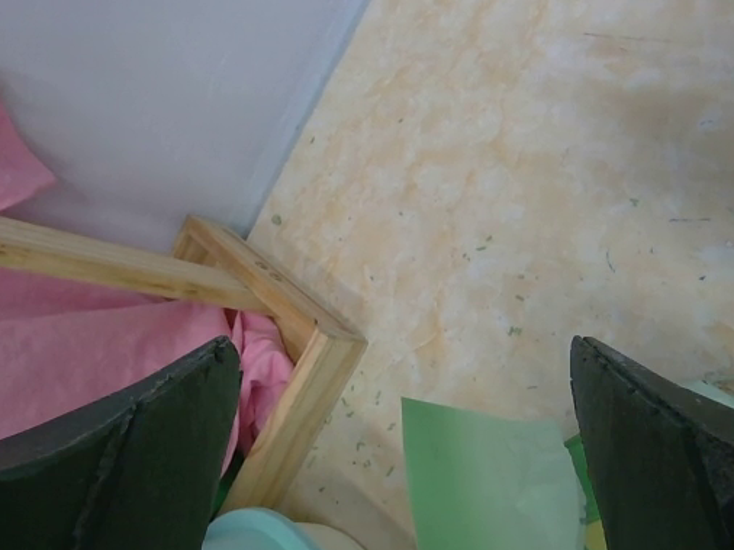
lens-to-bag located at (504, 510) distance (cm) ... 23.7
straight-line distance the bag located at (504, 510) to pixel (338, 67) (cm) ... 46.5
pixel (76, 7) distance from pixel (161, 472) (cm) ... 45.7
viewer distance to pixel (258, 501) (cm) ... 48.7
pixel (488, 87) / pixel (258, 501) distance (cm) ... 39.8
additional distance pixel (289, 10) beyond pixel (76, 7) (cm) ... 10.6
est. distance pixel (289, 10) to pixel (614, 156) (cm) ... 34.3
